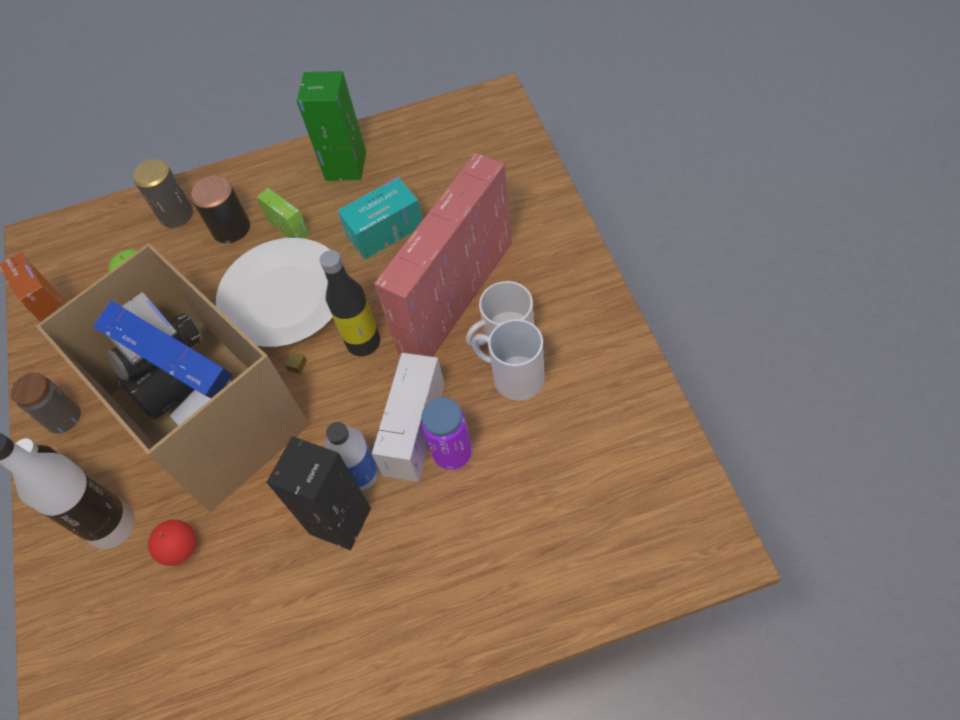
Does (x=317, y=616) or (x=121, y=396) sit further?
(x=121, y=396)

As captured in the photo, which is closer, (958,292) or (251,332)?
(251,332)

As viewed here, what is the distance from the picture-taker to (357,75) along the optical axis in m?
2.711

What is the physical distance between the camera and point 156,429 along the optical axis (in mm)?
1345

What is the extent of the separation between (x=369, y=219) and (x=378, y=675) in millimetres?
744

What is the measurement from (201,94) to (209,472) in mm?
1924

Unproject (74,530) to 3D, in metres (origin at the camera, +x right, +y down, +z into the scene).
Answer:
(-0.577, 0.243, 1.177)

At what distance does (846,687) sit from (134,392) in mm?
1463

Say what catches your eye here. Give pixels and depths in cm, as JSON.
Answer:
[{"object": "can", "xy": [220, 209], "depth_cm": 145.3}, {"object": "mug", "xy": [514, 349], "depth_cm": 133.3}]

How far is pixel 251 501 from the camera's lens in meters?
1.270

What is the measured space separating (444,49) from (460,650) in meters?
2.148

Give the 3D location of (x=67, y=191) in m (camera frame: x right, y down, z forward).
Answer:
(-1.278, -0.522, 2.562)

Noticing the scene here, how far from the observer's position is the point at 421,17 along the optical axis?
282.9cm

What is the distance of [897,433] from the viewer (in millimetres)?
1925

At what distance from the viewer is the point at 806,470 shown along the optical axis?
1900 mm

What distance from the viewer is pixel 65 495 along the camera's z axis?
1.103 m

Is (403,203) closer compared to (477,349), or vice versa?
(477,349)

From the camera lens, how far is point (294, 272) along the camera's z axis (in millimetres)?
1481
